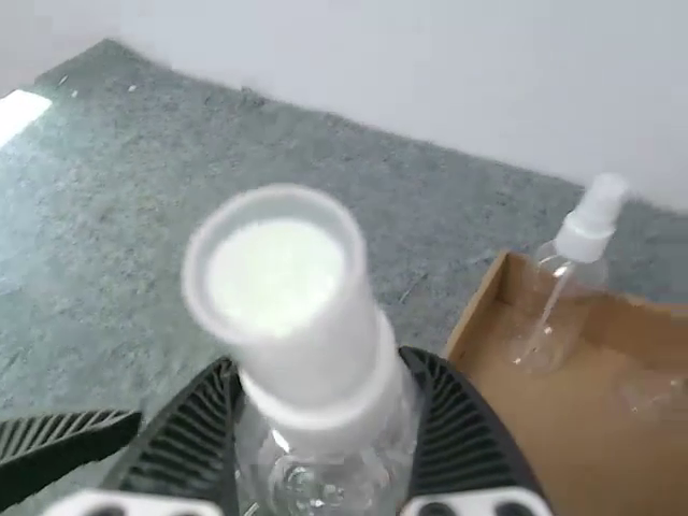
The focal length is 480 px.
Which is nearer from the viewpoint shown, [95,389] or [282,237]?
[282,237]

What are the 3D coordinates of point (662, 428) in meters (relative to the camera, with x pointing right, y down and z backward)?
(0.204, 0.112, -0.321)

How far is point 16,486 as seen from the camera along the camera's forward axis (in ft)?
0.466

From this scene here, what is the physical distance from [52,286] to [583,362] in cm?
42.1

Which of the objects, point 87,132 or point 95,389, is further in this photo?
point 87,132

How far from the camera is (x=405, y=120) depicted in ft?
1.741

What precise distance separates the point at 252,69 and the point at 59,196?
0.823ft

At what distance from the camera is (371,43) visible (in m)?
0.490

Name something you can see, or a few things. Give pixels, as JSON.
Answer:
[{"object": "clear bottle", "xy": [324, 485]}]

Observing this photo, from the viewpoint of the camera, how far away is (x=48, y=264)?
16.38 inches

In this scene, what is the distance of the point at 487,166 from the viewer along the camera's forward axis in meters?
0.471

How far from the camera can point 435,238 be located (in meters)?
0.425

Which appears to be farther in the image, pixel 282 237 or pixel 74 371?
pixel 74 371

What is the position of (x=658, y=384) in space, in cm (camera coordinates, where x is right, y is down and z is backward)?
(21.2, 8.7, -33.7)

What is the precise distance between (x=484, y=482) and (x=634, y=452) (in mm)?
293

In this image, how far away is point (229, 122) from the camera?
0.531 metres

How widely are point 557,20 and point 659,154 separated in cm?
15.1

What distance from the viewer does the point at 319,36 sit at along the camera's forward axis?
19.85 inches
